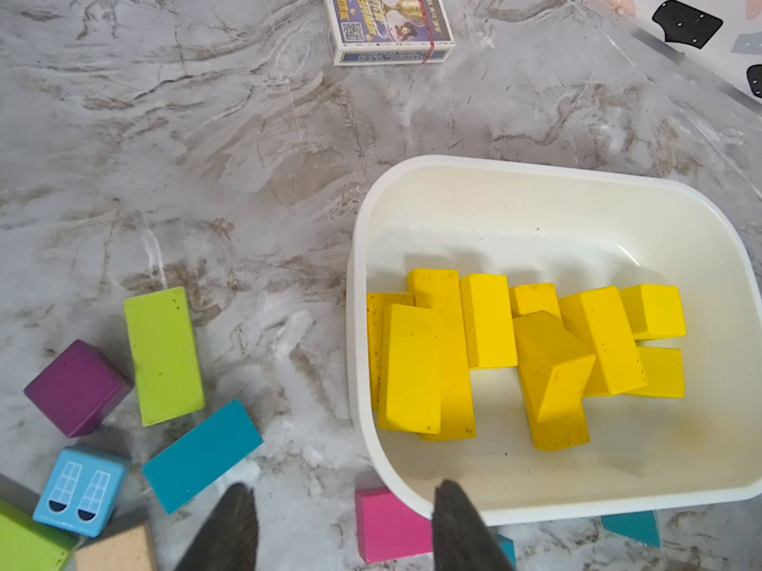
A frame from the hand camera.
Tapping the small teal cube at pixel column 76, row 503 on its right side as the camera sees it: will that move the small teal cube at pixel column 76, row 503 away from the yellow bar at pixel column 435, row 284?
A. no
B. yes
B. yes
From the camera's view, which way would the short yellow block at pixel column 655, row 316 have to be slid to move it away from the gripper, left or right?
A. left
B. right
B. right
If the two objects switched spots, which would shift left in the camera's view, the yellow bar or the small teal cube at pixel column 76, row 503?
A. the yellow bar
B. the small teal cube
A. the yellow bar
